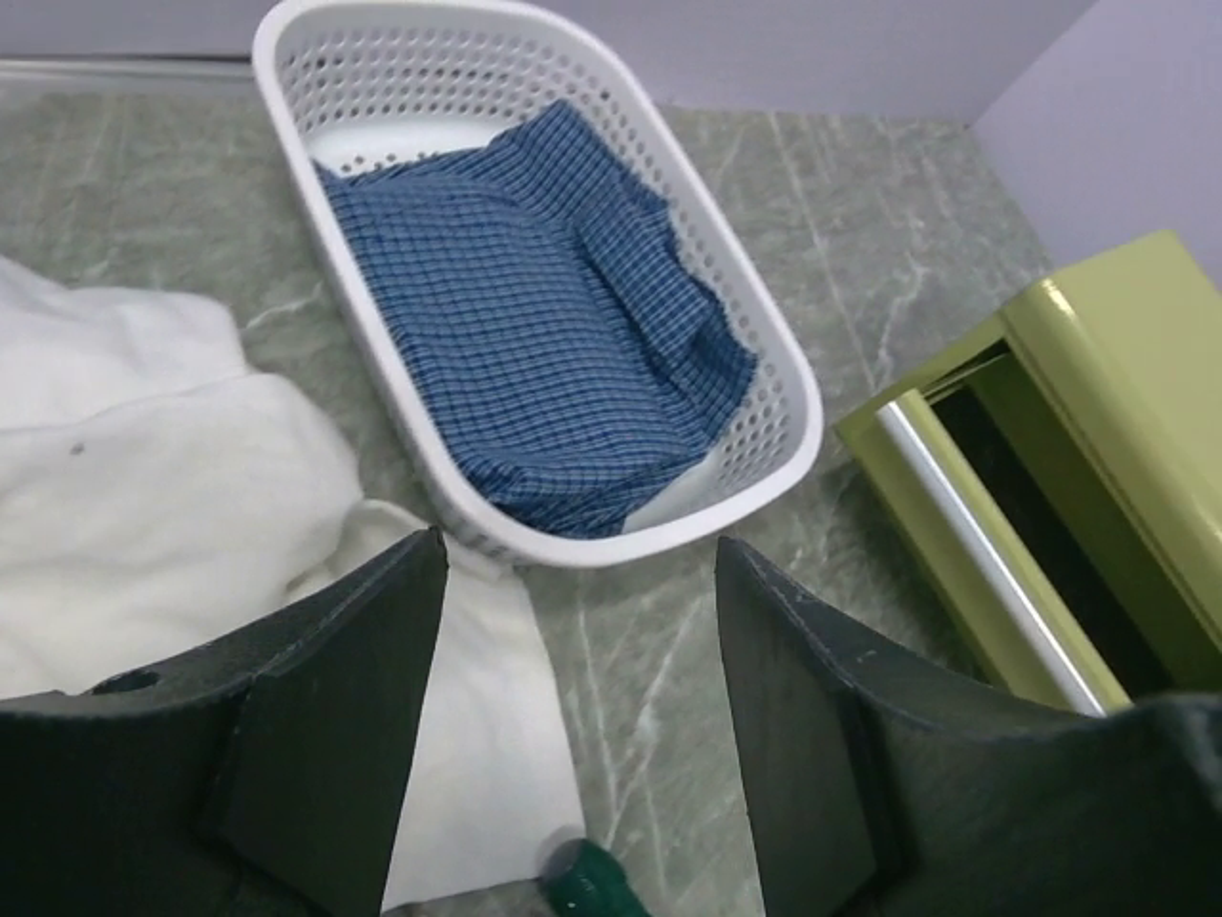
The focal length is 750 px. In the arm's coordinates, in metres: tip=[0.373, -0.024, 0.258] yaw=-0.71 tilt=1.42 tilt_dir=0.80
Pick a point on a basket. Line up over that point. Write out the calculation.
Basket: at (371, 85)
Spot straight below the gripper: (390, 740)
Gap right in the image: about -0.079 m
Gap up in the image: about 0.368 m
Image right, in the arm's axes = (cos(yaw), sin(yaw)) = (cos(-0.71), sin(-0.71)) = (0.758, -0.652)
Image up, in the arm's axes = (-sin(yaw), cos(yaw)) = (0.652, 0.758)
Move = gap right * image right + gap up * image up = -0.079 * (0.758, -0.652) + 0.368 * (0.652, 0.758) = (0.180, 0.330) m
New position = tip + move = (0.373, -0.024) + (0.180, 0.330) = (0.553, 0.306) m
Distance to move = sqrt(0.180^2 + 0.330^2) = 0.376 m
Already lined up (within 0.02 m)? 0.376 >= 0.02, so no
